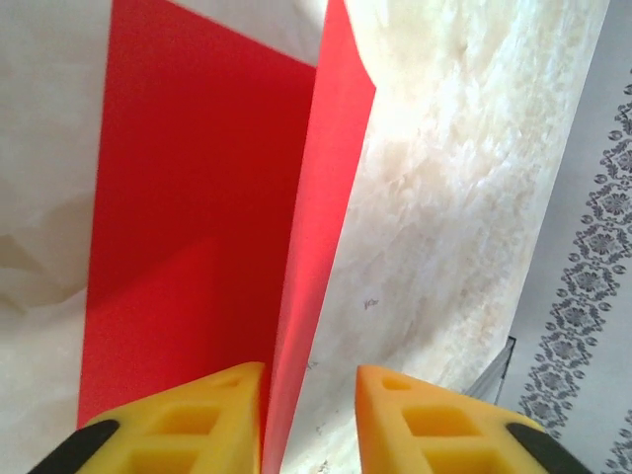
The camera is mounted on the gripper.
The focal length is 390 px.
To be in line with the red paper at pixel (204,148), the fingertips should slide 1.3 in to the left.
To be level with the red paper at pixel (204,148), the gripper must still advance 1.9 in.
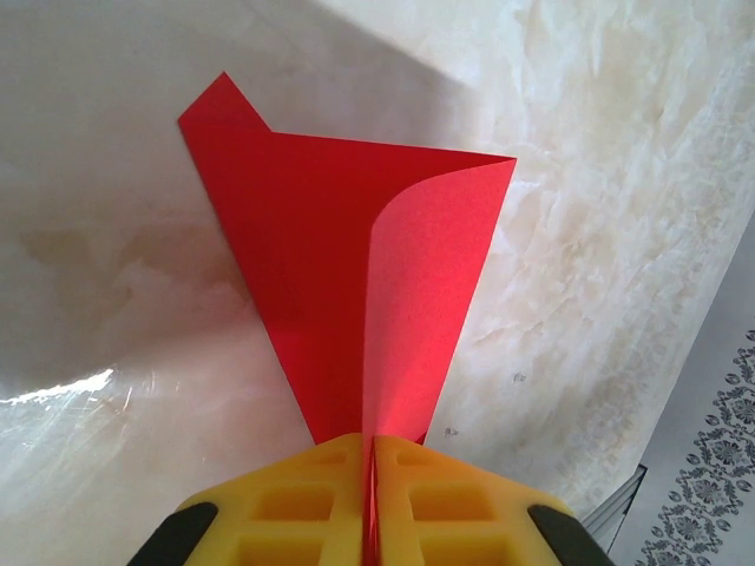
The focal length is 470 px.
To be in line with the paper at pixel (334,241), the fingertips should slide 0.3 in to the left.
To be level with the paper, the gripper must still advance 0.5 in.
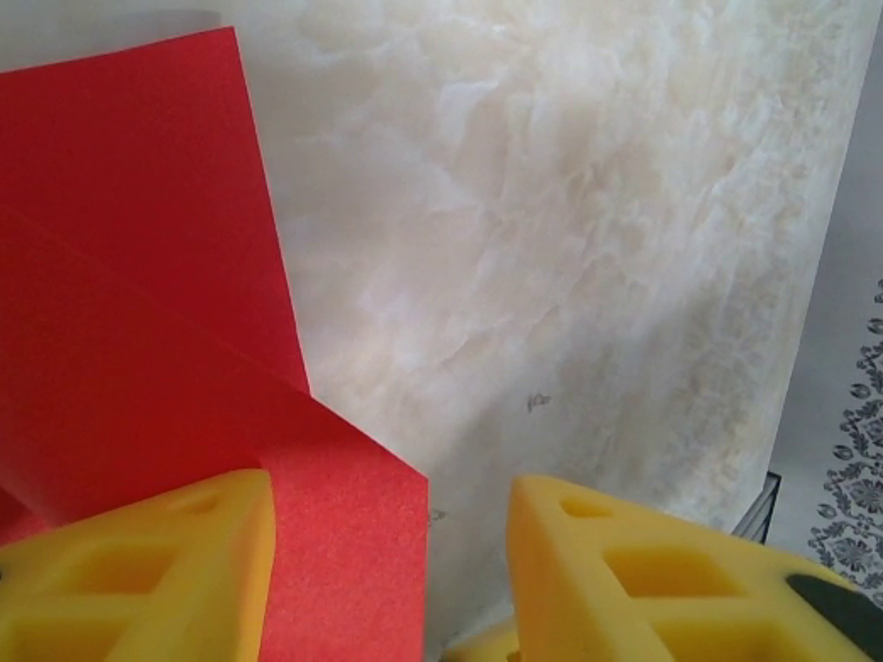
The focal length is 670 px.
To be in line with the red paper at pixel (98,390), the fingertips should slide 1.5 in to the left.
